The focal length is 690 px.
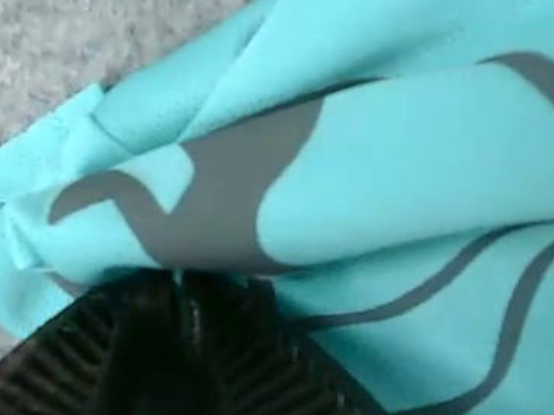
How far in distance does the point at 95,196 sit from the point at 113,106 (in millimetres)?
19

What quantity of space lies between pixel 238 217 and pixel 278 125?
17 mm

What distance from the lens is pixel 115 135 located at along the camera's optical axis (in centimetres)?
12.6

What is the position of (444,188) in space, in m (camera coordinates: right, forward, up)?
(0.027, 0.115, 0.003)

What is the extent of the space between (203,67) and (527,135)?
55mm

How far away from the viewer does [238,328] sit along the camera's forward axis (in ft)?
0.370

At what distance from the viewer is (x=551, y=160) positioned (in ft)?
0.385

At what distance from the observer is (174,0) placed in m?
0.125

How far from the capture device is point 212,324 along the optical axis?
11.4 cm

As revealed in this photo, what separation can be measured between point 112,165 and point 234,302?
3.5 cm

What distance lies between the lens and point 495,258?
0.126 m

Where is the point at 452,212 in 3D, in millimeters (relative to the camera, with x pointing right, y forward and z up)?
(28, 116, -1)

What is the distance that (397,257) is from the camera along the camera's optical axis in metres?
0.127

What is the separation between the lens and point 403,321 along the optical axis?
0.129 metres

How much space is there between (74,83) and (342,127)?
0.170 ft

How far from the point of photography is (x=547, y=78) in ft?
0.387

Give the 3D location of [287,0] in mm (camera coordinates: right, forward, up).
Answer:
(2, 118, 35)
